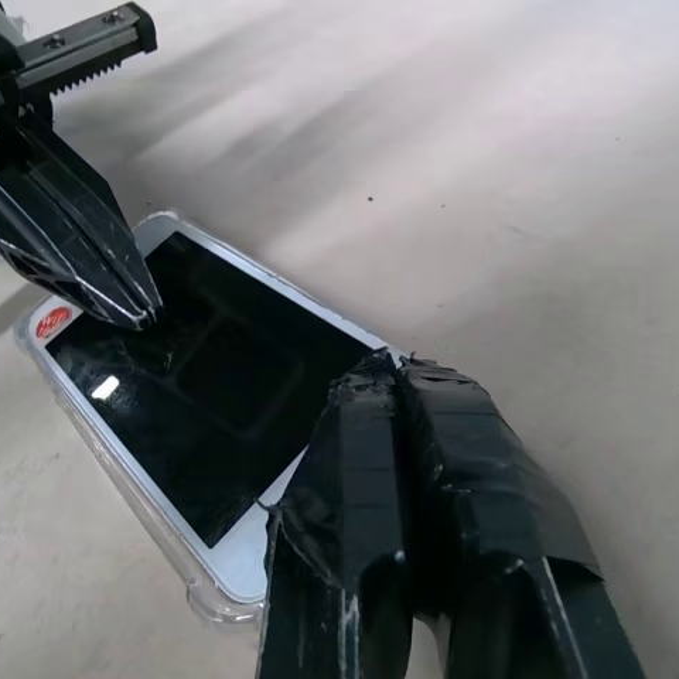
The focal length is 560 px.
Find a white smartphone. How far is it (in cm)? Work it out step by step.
Position in the image: (197, 409)
Edge pixels: (124, 497), (264, 269)
Span in pixels = sqrt((264 - 124)^2 + (497 - 269)^2) = 268 px
Actual span: about 6.6 cm
Distance from the camera = focal length * actual span / span in pixels = 560 * 6.6 / 268 = 13.8 cm
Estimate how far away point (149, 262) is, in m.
0.162
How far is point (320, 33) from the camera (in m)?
0.222
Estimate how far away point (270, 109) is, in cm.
20.0
